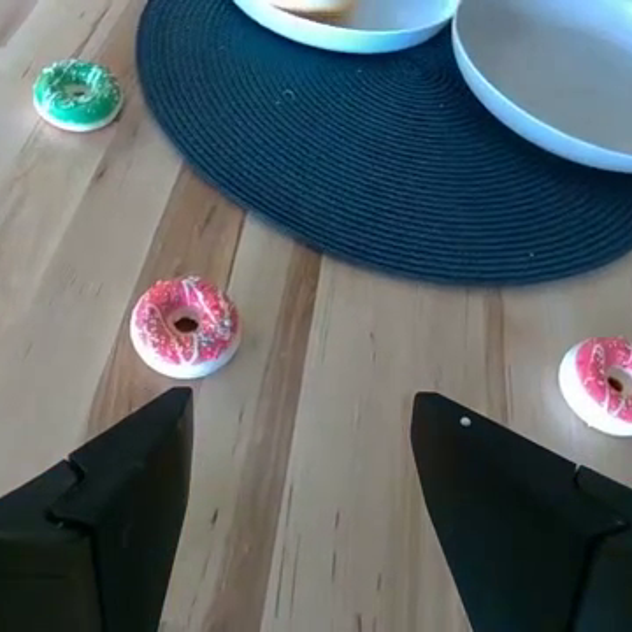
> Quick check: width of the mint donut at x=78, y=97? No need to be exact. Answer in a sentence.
I'd say 5cm.
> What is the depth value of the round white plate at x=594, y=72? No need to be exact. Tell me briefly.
Around 42cm.
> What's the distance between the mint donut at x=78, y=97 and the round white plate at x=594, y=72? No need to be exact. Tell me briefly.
Close to 37cm.
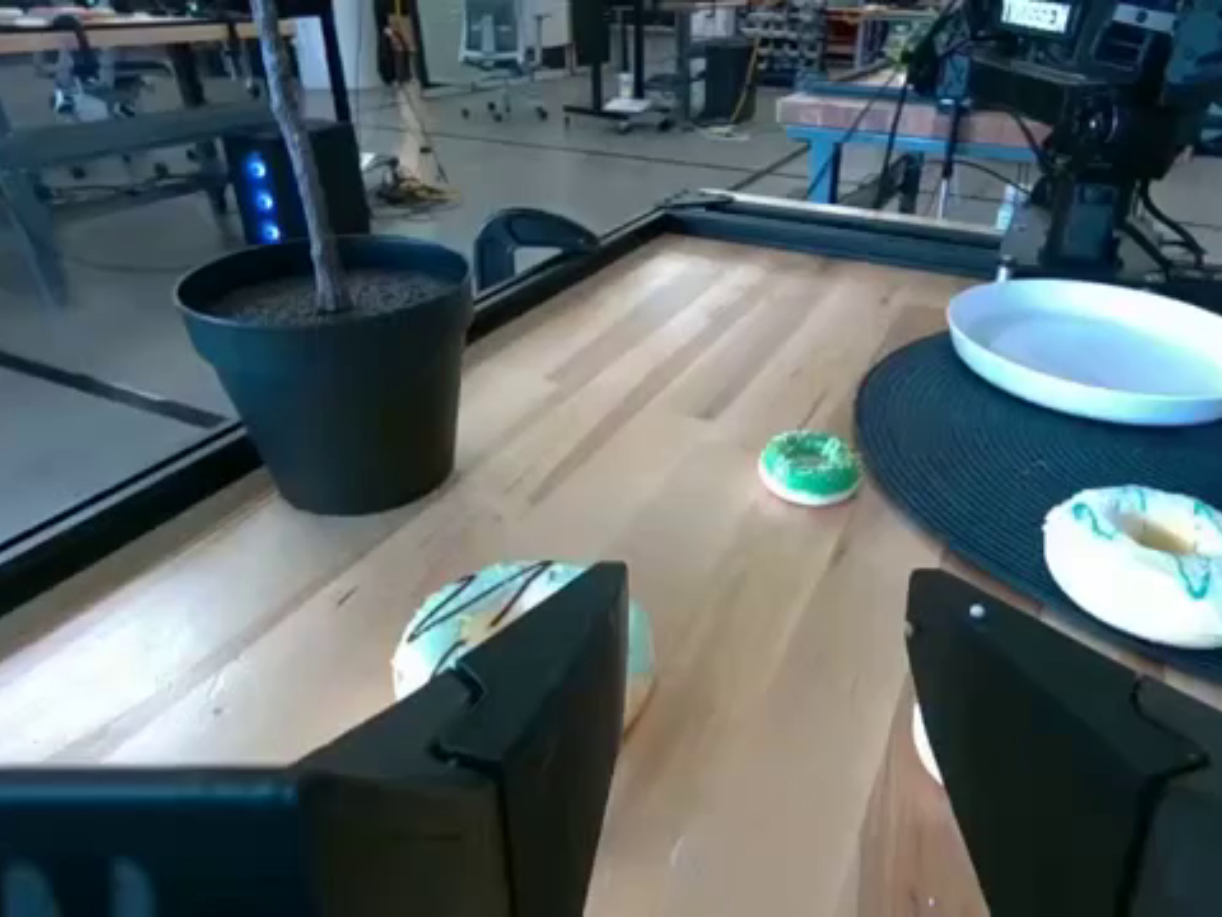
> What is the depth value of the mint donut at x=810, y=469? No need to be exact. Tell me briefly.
Around 39cm.
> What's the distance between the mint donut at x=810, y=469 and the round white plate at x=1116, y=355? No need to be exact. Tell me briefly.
Close to 28cm.
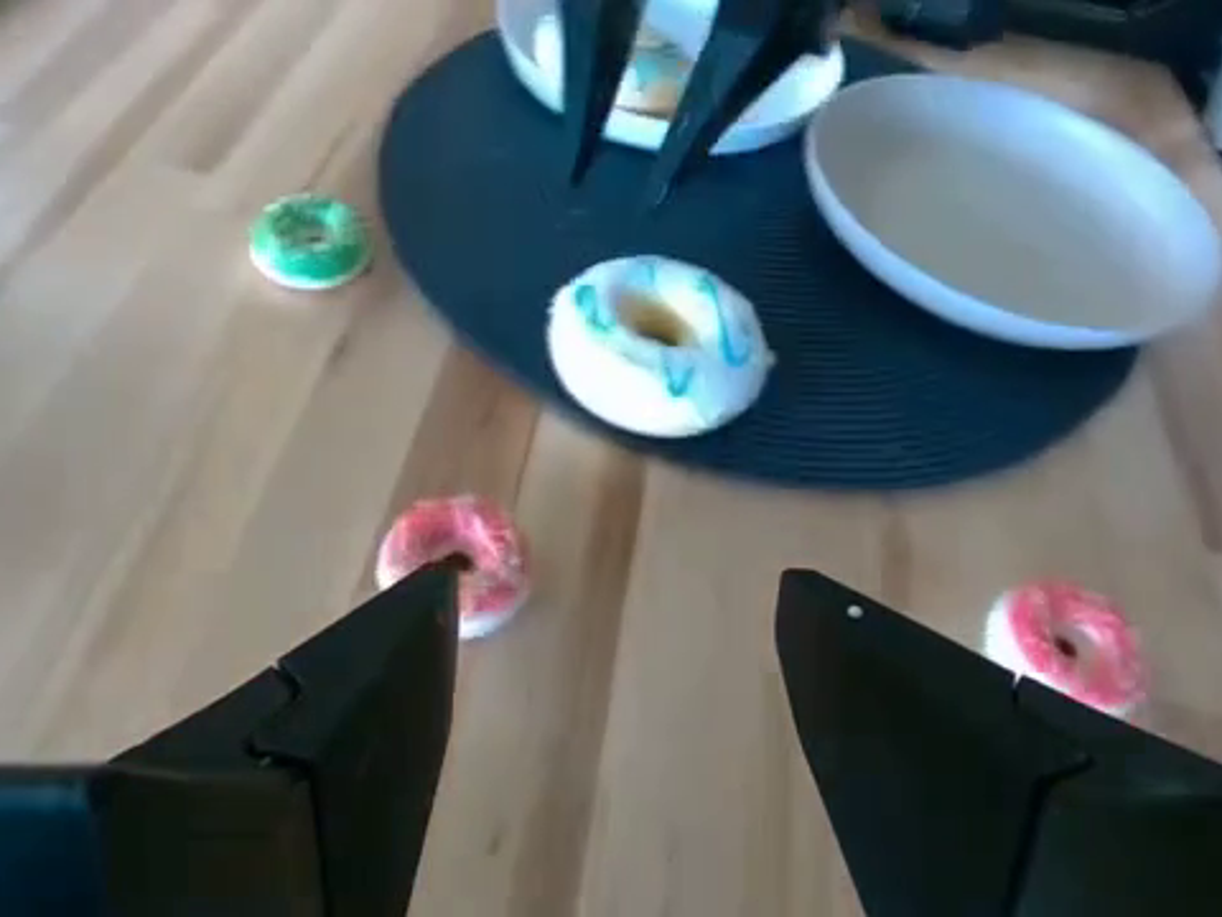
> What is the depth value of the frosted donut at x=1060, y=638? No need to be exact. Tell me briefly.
Around 27cm.
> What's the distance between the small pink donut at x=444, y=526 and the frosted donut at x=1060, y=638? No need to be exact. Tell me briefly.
Close to 21cm.
